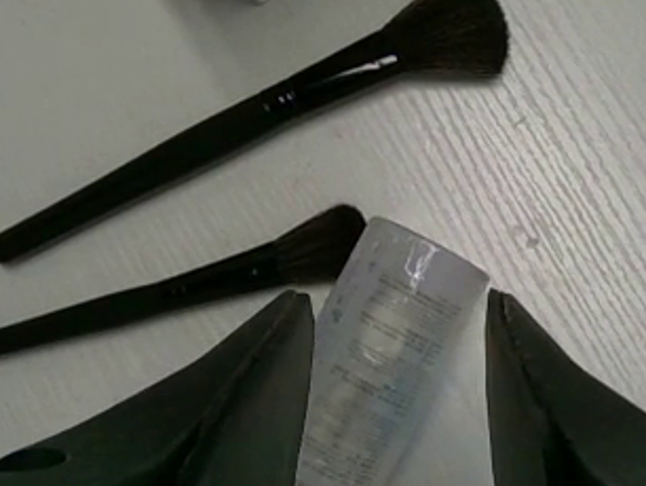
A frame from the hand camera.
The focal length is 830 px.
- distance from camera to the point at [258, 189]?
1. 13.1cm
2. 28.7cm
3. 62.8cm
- 2
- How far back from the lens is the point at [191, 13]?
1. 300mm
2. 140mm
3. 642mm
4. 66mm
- 1
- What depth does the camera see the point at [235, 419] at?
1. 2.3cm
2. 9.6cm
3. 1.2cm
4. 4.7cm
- 2
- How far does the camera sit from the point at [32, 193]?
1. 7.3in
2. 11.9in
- 2
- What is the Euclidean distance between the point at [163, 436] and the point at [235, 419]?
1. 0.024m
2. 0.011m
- 2
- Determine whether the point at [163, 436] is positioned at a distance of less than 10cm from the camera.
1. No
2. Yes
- 2
